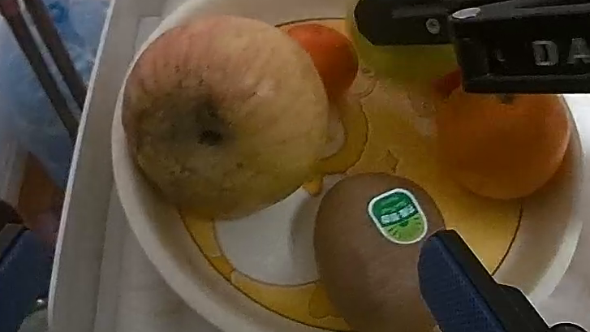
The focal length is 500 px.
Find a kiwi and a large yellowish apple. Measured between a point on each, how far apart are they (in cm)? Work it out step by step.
Kiwi: at (373, 222), depth ≈ 15.1 cm
Large yellowish apple: at (225, 101), depth ≈ 14.9 cm
Difference across the image ≈ 6.1 cm
Depth difference = 15.1 - 14.9 = 0.2 cm
Distance = √(difference across the image² + depth difference²) = √(6.1² + 0.2²) = 6.1 cm
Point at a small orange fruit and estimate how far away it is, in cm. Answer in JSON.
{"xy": [500, 145], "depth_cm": 16.6}
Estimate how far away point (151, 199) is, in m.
0.175
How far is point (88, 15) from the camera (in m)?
0.777
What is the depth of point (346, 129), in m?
0.218
